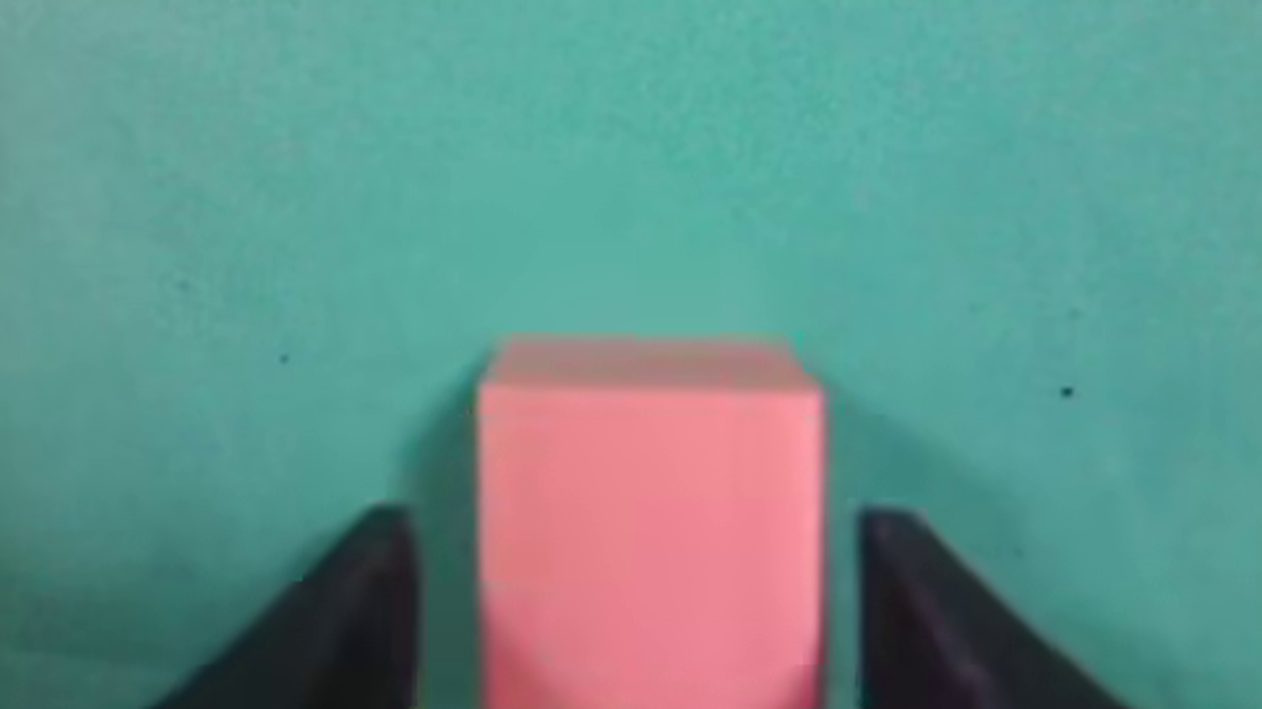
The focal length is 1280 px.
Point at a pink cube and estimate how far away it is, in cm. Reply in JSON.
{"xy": [650, 538], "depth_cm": 11.7}
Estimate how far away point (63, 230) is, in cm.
14.6
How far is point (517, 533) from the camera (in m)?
0.118
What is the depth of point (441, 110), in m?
0.145
